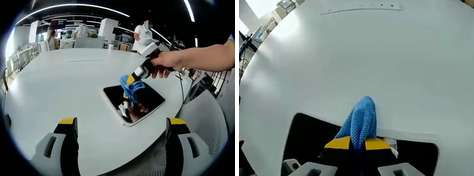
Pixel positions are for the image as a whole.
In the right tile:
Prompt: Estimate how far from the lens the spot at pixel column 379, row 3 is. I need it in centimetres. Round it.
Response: 29 cm

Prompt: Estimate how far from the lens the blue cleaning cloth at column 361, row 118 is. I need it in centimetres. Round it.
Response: 10 cm

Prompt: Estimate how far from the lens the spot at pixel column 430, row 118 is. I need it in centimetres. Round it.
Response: 12 cm

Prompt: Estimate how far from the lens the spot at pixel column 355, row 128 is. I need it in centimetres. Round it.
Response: 9 cm

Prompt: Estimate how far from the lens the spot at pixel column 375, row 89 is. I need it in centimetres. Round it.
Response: 16 cm

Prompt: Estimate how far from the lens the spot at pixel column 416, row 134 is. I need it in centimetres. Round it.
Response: 11 cm

